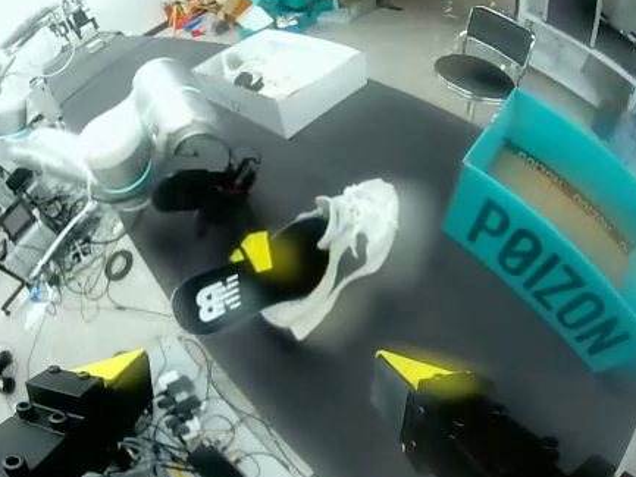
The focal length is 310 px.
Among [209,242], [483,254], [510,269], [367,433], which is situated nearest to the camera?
[367,433]

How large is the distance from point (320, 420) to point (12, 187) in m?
2.596

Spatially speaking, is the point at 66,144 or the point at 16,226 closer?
the point at 66,144

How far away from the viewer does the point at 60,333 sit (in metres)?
1.260

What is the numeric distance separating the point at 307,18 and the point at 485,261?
3181 millimetres

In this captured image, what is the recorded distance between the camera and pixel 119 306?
132.4 cm

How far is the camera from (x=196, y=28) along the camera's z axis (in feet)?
10.189

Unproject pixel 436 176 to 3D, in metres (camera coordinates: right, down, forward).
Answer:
(0.229, -0.116, 0.554)

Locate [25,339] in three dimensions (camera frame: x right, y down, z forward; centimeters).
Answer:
(-184.3, 66.6, 124.7)

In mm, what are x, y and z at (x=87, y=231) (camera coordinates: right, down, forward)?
(-1453, -55, 1580)

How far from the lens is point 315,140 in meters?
0.637

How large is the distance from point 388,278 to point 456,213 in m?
0.145

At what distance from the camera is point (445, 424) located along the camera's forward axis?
0.072 metres

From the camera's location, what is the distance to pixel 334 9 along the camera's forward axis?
2.726 meters

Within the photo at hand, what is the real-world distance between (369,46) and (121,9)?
3.655 m

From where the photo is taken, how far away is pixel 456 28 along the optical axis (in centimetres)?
247.5

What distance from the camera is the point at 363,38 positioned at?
2408mm

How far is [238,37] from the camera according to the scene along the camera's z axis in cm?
281.6

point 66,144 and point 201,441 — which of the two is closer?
point 66,144

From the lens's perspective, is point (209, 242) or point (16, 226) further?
point (16, 226)

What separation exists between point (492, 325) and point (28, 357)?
225.5cm

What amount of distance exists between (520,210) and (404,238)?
20.4 cm

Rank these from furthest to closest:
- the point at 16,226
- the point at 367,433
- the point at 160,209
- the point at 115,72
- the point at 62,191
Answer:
1. the point at 62,191
2. the point at 16,226
3. the point at 115,72
4. the point at 367,433
5. the point at 160,209
